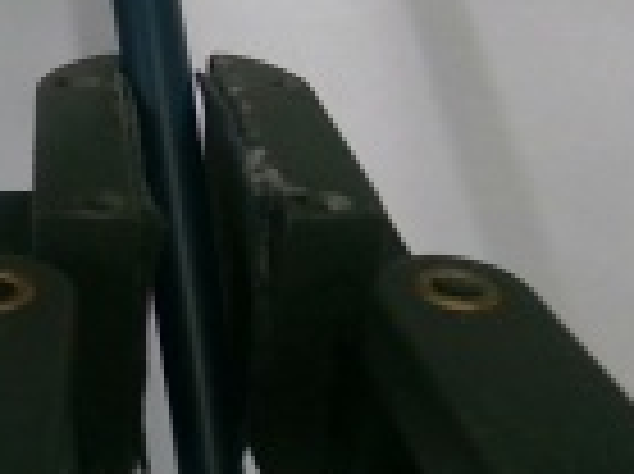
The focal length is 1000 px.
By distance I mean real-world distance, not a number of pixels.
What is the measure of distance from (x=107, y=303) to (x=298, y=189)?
0.018 m

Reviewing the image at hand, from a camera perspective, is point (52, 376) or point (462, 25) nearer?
point (52, 376)

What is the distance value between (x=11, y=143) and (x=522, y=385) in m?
0.125

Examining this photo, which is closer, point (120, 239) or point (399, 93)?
point (120, 239)

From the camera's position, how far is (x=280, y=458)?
0.287 feet

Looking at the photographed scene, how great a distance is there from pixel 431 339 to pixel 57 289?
0.027 meters

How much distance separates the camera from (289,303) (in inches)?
3.20

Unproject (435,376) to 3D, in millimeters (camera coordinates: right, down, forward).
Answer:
(7, 9, 67)

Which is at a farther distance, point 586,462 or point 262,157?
point 262,157

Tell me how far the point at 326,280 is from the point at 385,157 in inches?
3.36

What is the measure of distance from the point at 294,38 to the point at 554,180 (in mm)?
48

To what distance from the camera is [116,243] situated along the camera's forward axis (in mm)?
79

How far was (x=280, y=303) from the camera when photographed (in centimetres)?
8.1

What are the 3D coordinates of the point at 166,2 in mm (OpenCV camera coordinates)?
(-16, -24, 101)

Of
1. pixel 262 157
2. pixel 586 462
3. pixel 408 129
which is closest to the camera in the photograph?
pixel 586 462

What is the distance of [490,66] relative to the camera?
0.551 ft

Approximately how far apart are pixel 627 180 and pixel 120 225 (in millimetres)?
102

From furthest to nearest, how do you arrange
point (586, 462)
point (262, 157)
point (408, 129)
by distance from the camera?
point (408, 129), point (262, 157), point (586, 462)

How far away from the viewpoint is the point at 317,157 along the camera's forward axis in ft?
0.289

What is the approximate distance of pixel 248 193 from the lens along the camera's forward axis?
3.31 inches

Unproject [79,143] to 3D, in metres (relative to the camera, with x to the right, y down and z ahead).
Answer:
(-0.021, -0.008, 0.088)

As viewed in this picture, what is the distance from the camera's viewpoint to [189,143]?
0.328 feet

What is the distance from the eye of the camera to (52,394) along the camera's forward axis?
61mm
